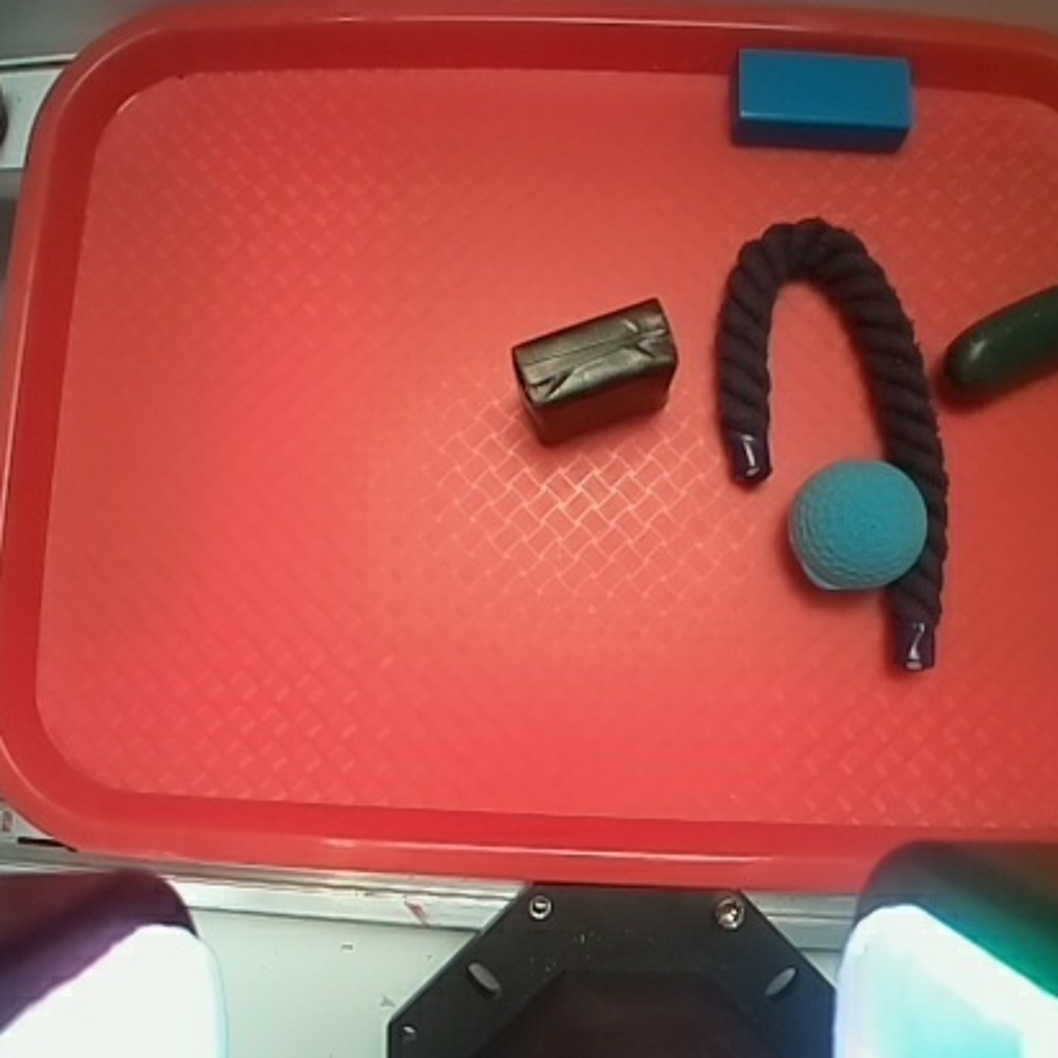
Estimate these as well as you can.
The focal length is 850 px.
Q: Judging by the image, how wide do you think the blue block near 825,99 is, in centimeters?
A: Somewhere near 3.3 cm.
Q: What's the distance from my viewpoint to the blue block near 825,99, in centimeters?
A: It's about 28.9 cm away.
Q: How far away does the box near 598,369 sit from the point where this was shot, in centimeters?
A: 25.6 cm or so.
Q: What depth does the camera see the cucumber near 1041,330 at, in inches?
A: About 10.7 in from the camera.
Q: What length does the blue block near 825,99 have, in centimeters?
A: It measures roughly 6.5 cm.
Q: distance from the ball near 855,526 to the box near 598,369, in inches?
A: I get 3.6 in.
